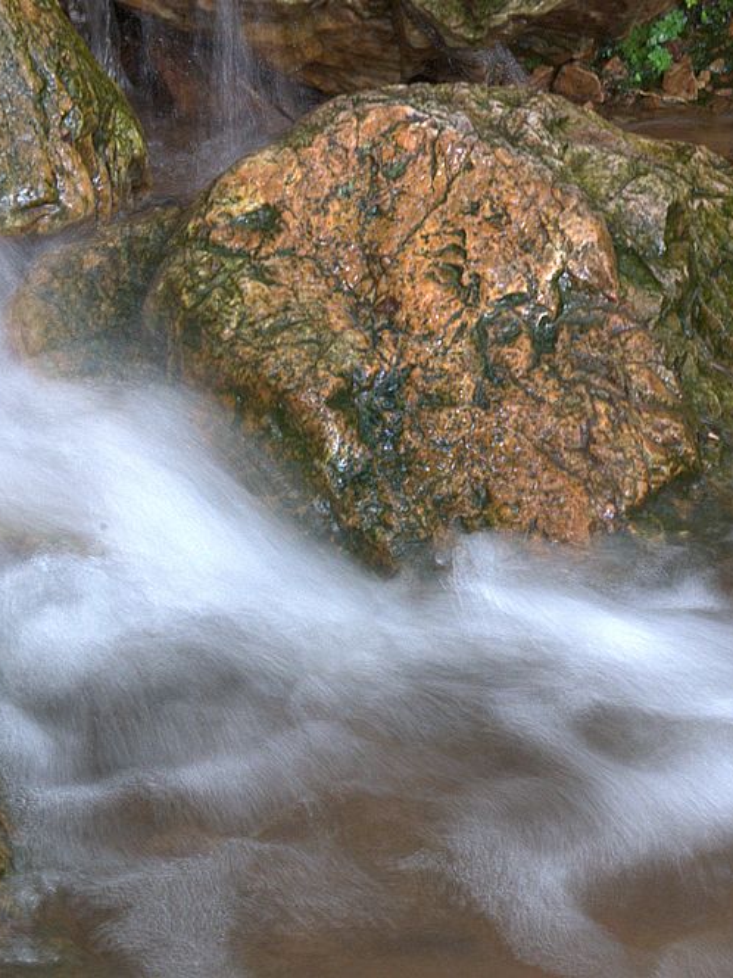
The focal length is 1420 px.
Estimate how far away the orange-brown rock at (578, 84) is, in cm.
854.7
